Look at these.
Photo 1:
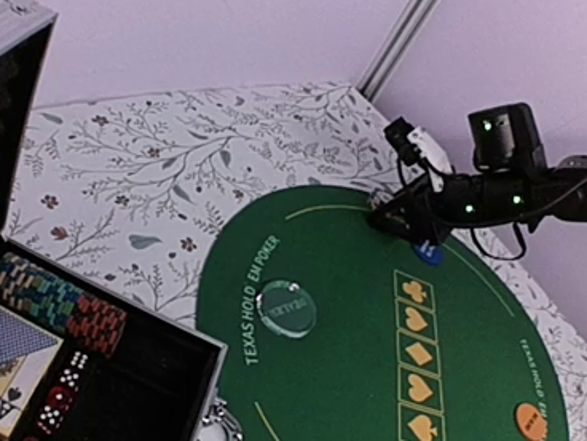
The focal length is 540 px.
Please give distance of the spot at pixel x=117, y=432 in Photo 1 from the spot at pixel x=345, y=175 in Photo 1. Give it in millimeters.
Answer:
473
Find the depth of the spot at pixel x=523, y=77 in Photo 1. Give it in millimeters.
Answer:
785
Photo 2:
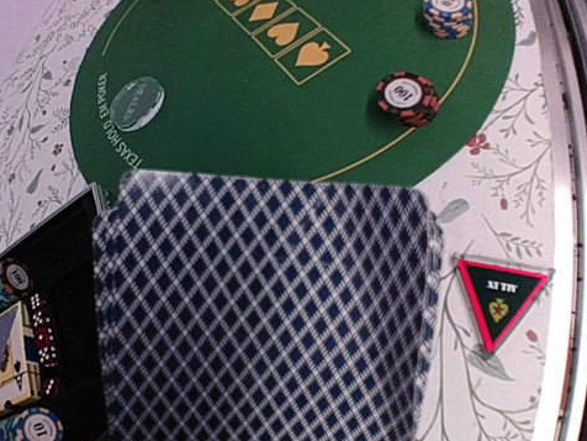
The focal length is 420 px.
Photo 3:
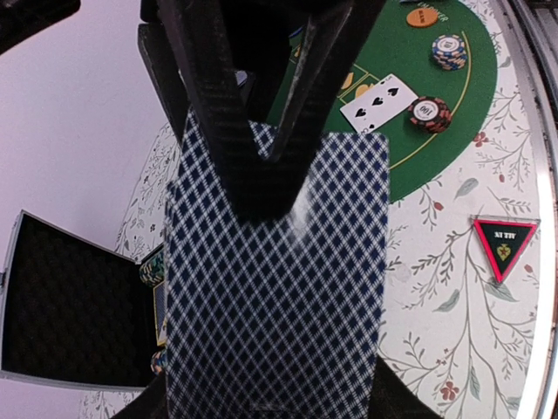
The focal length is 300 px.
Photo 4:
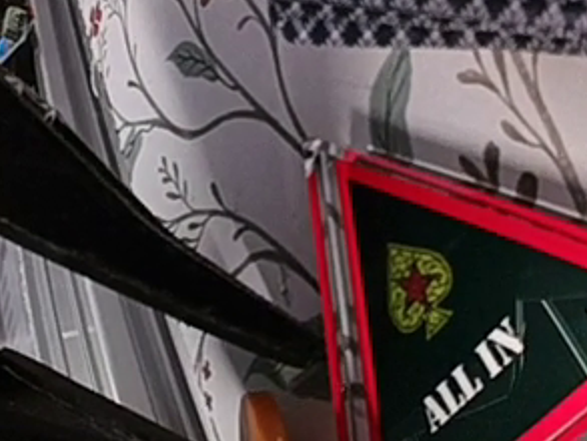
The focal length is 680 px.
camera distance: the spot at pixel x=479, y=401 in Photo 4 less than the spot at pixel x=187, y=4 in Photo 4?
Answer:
Yep.
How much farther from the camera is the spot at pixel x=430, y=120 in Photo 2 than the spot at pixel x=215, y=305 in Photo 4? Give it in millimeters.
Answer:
191
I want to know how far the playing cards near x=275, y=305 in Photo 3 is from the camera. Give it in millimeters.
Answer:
68
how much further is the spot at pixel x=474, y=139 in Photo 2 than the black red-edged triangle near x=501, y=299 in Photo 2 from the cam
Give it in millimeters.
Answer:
45
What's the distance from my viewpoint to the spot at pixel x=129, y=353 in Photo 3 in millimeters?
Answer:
332
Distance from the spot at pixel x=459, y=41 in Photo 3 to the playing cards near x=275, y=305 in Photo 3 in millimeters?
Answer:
365
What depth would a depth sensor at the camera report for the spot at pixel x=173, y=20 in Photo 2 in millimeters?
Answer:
429
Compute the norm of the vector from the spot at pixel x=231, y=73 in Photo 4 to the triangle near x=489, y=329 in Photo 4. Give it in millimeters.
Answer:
87
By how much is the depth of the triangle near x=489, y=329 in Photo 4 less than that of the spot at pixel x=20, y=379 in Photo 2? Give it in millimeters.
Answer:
197
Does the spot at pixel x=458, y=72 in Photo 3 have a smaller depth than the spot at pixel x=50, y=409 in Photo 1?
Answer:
Yep.
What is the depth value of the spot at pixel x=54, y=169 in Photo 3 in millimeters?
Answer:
471
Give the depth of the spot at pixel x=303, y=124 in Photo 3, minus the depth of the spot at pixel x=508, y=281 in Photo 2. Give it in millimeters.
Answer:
-165
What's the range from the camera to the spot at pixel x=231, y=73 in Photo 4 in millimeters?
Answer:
144
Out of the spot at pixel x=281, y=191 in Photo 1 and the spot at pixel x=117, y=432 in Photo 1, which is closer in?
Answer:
spot at pixel x=117, y=432 in Photo 1
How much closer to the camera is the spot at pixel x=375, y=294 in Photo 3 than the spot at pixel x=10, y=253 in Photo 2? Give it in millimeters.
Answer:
260
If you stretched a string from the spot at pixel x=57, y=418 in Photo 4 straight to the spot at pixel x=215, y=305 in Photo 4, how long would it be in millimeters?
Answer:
34
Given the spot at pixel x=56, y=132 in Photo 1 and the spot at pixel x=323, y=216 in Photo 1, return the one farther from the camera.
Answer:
spot at pixel x=323, y=216 in Photo 1
